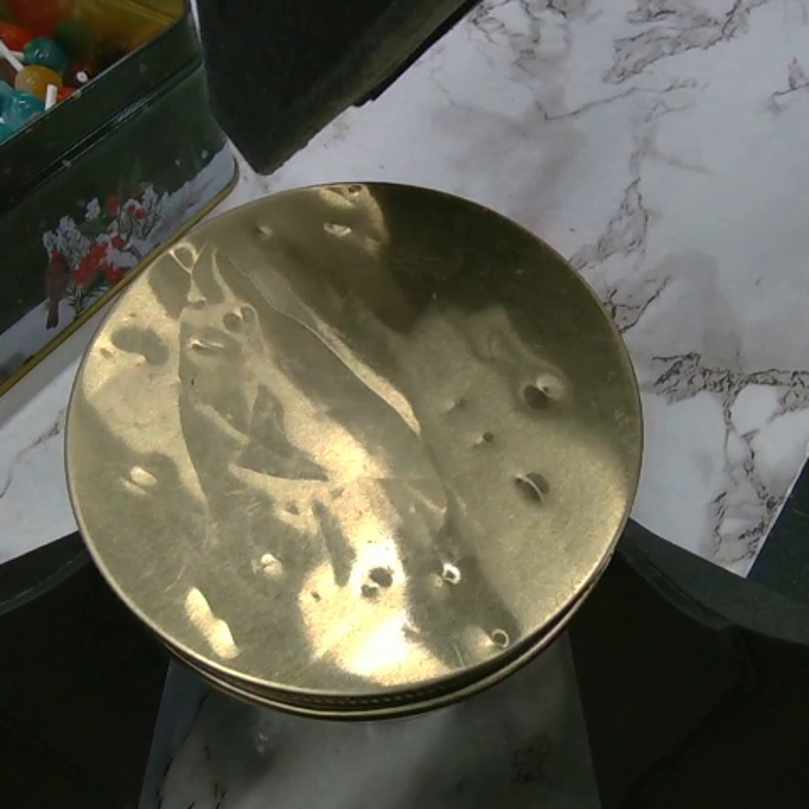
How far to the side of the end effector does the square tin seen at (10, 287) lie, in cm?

8.8 centimeters left

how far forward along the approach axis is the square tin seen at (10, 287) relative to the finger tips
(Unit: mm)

44 millimeters

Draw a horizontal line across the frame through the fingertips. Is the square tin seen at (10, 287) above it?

yes

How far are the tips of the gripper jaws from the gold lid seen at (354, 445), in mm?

60 millimeters

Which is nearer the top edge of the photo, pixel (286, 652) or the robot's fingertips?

the robot's fingertips

